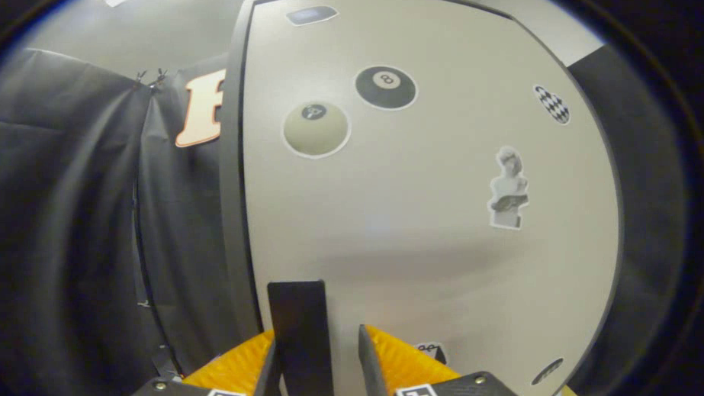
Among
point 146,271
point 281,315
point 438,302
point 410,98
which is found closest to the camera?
point 281,315

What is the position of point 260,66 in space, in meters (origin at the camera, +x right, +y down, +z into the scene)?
(-0.068, -0.124, 0.166)

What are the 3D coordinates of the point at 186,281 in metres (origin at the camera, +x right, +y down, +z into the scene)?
(-0.452, 0.253, 0.540)

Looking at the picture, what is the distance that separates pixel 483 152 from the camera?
0.490 ft

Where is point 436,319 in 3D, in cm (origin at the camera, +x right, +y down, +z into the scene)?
(5.7, 8.5, 13.5)

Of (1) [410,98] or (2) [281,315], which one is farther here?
(1) [410,98]

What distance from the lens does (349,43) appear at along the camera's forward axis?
0.552 feet

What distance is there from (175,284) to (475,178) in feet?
2.436

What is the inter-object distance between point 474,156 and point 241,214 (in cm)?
15.6

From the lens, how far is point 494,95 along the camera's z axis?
15.6cm

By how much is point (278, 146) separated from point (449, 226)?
12.1 centimetres

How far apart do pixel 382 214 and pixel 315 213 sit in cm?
4.0

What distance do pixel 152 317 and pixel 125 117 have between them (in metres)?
0.749

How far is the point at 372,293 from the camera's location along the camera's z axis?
0.455ft

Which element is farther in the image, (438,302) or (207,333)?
(207,333)

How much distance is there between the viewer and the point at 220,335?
0.523m

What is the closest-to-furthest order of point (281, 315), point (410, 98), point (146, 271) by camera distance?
point (281, 315)
point (410, 98)
point (146, 271)

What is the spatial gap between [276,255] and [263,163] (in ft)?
0.224

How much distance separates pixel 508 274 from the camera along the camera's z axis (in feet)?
0.452

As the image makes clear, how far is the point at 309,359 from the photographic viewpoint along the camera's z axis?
10.3cm

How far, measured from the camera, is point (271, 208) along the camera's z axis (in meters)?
0.149

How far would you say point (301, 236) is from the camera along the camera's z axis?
0.145 meters

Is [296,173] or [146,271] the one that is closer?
[296,173]
